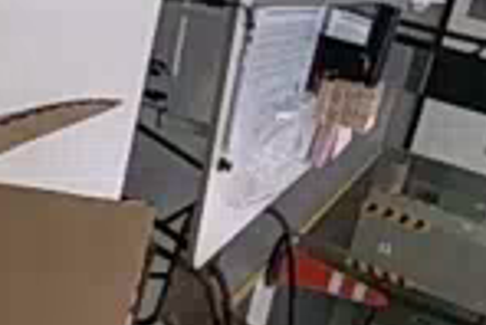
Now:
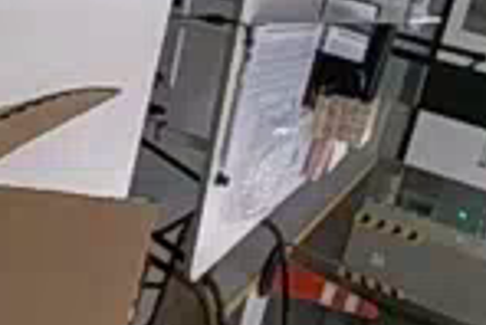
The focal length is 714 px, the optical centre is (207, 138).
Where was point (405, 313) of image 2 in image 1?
[412, 301]
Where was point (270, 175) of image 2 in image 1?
[274, 161]
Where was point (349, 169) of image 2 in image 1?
[354, 156]
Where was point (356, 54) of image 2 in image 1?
[359, 37]
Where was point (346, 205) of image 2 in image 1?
[352, 194]
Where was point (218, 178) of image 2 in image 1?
[220, 164]
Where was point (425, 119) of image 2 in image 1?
[431, 107]
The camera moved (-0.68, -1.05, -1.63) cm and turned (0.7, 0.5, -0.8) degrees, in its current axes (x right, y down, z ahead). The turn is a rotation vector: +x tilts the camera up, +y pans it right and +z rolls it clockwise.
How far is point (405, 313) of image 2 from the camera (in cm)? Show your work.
Same point in image 1: (412, 301)
Lens distortion: small
With the camera's turn undone = (412, 301) rotated by (-0.7, -0.5, 0.8) degrees = (403, 313)
Disparity in x = 403 - 405 = -2 px, too small to triangulate
Depth by eye ≈ 1125.7 cm
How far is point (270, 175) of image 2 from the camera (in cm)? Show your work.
Same point in image 1: (274, 161)
Lens distortion: small
With the camera's turn undone = (274, 161) rotated by (-0.7, -0.5, 0.8) degrees = (267, 171)
Disparity in y = 171 - 175 = -4 px, too small to triangulate
Depth by eye ≈ 141.4 cm
